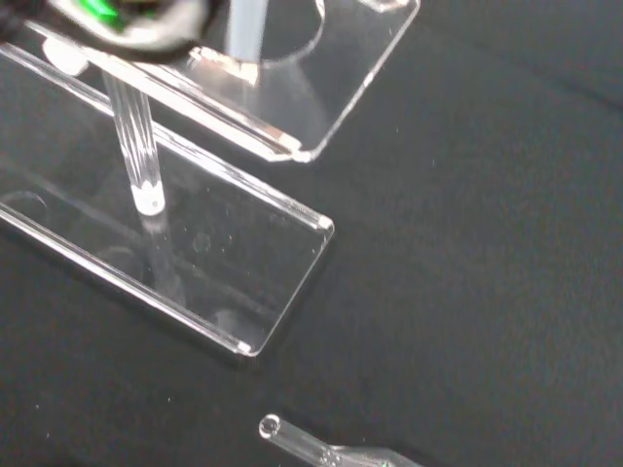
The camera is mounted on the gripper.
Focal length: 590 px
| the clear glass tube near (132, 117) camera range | 264 millimetres |
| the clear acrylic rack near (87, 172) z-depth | 353 millimetres |
